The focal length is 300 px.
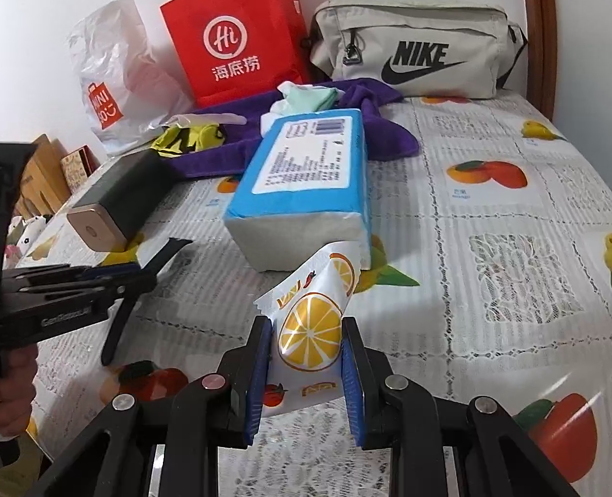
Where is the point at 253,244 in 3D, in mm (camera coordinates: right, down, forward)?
(-35, -3, 200)

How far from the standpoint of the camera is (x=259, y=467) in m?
0.120

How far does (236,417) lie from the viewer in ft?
0.214

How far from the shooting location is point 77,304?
12.5cm

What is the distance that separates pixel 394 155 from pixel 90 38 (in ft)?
1.932

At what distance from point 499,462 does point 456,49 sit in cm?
50.6

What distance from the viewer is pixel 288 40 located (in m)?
0.411

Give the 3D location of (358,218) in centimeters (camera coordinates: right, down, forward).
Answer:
(3.0, -1.7, 16.9)

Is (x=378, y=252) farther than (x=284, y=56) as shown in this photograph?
No

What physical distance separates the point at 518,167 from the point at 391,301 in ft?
0.711

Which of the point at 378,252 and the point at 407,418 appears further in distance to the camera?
the point at 378,252

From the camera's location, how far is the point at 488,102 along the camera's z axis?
0.384 meters

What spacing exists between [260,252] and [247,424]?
14.7 centimetres

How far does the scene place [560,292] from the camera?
0.483ft

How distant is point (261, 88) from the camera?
1.574 ft

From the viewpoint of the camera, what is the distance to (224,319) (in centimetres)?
19.6

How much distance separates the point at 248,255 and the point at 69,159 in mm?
1006

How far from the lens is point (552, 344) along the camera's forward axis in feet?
0.414

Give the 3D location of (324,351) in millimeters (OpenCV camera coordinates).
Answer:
(6, 37, 102)

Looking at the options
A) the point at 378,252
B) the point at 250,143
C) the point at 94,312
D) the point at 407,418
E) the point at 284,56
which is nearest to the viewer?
the point at 407,418

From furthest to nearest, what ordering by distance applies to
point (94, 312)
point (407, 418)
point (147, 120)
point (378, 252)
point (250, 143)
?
point (147, 120)
point (250, 143)
point (378, 252)
point (94, 312)
point (407, 418)

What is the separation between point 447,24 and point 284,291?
48.6 centimetres
